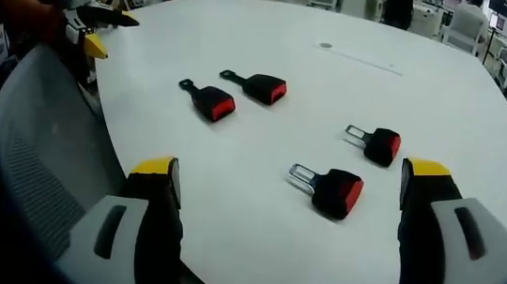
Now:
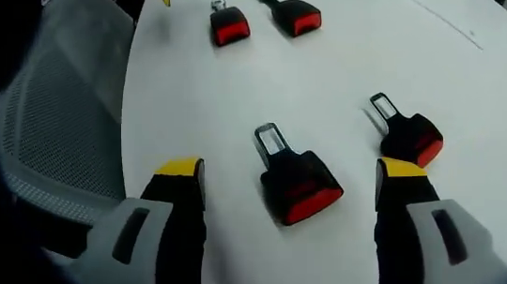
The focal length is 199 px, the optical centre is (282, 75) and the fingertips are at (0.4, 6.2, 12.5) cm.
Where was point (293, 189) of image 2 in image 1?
[340, 191]
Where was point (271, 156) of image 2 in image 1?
[311, 180]
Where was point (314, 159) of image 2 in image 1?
[336, 172]
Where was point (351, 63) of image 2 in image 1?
[319, 113]
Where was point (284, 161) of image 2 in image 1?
[321, 180]
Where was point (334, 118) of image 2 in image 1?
[328, 149]
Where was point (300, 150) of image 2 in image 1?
[325, 171]
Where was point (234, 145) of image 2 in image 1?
[274, 191]
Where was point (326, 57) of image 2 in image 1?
[300, 114]
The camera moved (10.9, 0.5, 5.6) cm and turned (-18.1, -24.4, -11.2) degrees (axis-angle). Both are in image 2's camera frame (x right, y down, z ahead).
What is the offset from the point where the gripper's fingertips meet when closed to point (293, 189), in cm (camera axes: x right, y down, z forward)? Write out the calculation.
Match in image 1: (340, 191)
Lens distortion: large, but it mostly cancels out here
Without the rotation = (340, 191) rotated by (18.1, 24.4, 11.2) degrees = (412, 150)
Shift in x = 412 − 293 = 119 px
Pixels from centre = 412 − 282 = 130 px
Depth = (focal length × move right − pixels from centre × move ahead) ÷ shift = (199 × 10.9 − 130 × 5.6) ÷ 119 = (2169.1 − 728) ÷ 119 = 1441.1 ÷ 119 = 12.1 cm
Right of the camera ≈ 0.8 cm
Down from the camera ≈ 8.0 cm
Offset = (right, down, depth) − fingertips = (0.8, 8.0, 12.1) − (0.4, 6.2, 12.5) = (0.4, 1.8, -0.4) cm
Would the fingertips close on that exact spot? maybe
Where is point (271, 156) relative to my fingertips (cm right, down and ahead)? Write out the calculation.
Match in image 1: (311, 180)
Lens distortion: large, but it mostly cancels out here
Without the rotation = (311, 180) rotated by (18.1, 24.4, 11.2) degrees = (383, 129)
Shift in x = 383 − 271 = 112 px
Pixels from centre = 383 − 282 = 101 px
Depth = (focal length × move right − pixels from centre × move ahead) ÷ shift = (199 × 10.9 − 101 × 5.6) ÷ 112 = (2169.1 − 565.6) ÷ 112 = 1603.5 ÷ 112 = 14.3 cm
Right of the camera ≈ -0.8 cm
Down from the camera ≈ 6.2 cm
Offset = (right, down, depth) − fingertips = (-0.8, 6.2, 14.3) − (0.4, 6.2, 12.5) = (-1.2, 0.0, 1.8) cm
Would the fingertips close on that exact spot? no
